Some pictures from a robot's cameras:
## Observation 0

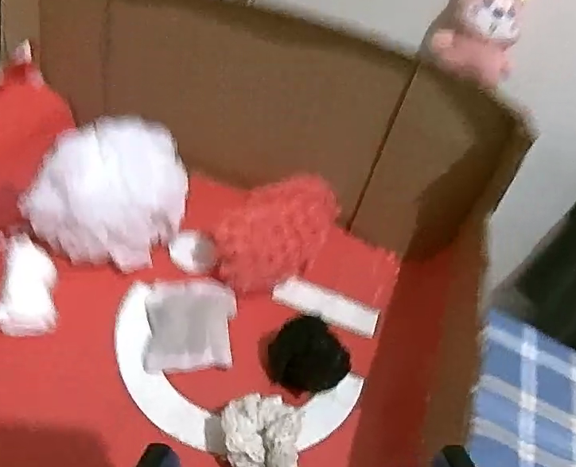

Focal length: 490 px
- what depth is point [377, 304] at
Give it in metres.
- 0.308 m
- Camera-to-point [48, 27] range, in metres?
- 0.329 m
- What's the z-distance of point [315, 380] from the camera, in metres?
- 0.232 m
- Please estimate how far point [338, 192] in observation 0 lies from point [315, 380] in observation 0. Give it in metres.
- 0.148 m
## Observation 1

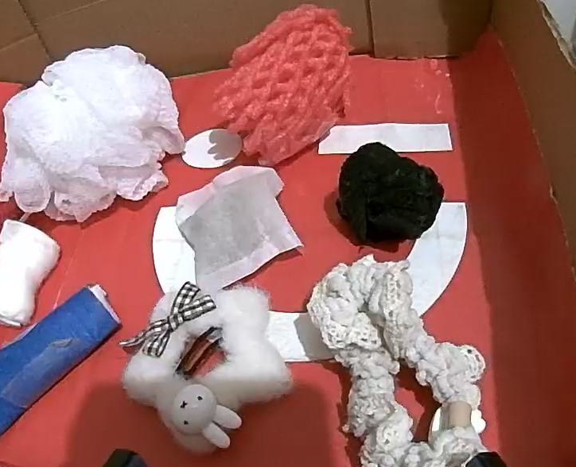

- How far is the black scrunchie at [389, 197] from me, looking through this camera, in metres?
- 0.180 m
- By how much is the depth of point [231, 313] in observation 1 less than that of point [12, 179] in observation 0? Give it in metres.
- 0.140 m
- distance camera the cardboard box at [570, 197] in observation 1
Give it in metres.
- 0.142 m
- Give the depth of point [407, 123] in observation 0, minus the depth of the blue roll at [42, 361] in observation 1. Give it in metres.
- 0.122 m
